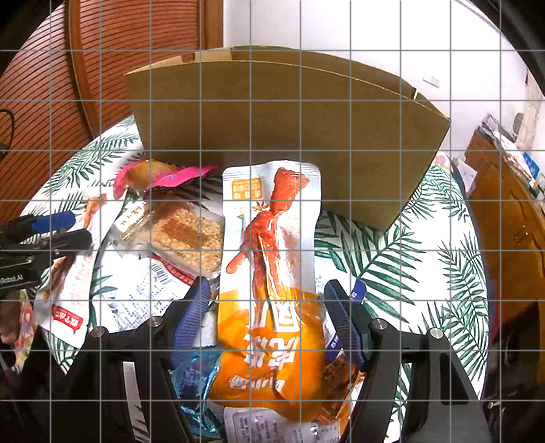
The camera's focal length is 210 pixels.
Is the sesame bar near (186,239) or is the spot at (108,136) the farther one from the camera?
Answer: The spot at (108,136).
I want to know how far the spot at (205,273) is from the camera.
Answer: Around 5.1in.
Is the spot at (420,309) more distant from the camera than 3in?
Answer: Yes.
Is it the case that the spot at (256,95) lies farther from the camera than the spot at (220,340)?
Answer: Yes.
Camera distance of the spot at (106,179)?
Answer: Around 8.5in.
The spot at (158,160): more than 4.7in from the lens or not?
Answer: Yes.
